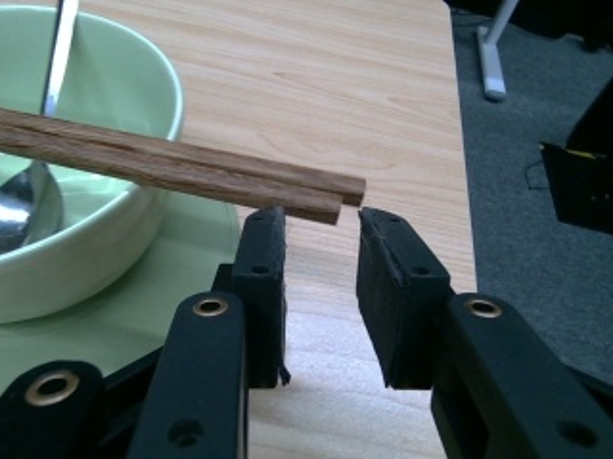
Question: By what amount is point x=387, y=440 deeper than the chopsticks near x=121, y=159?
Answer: 5.2 centimetres

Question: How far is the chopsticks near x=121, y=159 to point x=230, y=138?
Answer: 13.8 centimetres

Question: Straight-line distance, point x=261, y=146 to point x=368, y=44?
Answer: 14.0 centimetres

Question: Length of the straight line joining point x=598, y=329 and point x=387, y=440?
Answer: 103.5 centimetres

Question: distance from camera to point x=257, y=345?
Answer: 7.7 centimetres

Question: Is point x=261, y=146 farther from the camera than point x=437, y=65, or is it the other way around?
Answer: point x=437, y=65

